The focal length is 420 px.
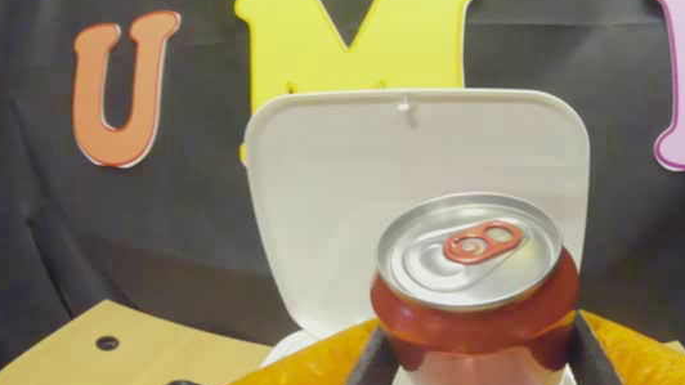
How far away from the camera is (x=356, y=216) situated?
22.5cm

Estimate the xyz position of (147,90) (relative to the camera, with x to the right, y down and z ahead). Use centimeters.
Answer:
(-34.2, -16.9, 61.9)

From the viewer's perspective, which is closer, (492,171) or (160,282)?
(492,171)

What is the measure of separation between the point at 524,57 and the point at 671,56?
17.5cm

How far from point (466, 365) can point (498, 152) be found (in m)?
0.12

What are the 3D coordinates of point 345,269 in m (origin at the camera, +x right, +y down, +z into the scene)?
(0.000, 0.051, 0.240)

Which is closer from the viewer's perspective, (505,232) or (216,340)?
(505,232)

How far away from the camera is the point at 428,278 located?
110 millimetres

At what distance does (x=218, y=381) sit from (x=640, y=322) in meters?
0.64

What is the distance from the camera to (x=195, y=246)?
64.7cm

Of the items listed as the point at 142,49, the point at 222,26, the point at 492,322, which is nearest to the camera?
the point at 492,322

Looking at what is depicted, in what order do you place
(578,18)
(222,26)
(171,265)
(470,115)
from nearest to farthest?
(470,115), (578,18), (222,26), (171,265)

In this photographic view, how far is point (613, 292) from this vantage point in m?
0.44

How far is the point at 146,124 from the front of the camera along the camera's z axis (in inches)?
24.86

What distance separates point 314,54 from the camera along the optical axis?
49.7cm

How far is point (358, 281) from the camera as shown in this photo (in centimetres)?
24.1

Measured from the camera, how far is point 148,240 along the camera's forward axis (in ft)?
2.25

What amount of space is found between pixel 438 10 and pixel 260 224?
1.166 feet

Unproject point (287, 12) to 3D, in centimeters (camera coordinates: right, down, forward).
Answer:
(-8.7, -25.8, 49.6)

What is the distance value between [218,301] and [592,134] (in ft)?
2.09

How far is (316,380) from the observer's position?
108 millimetres

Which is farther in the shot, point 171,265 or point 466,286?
point 171,265

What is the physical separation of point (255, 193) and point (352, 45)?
0.32 metres
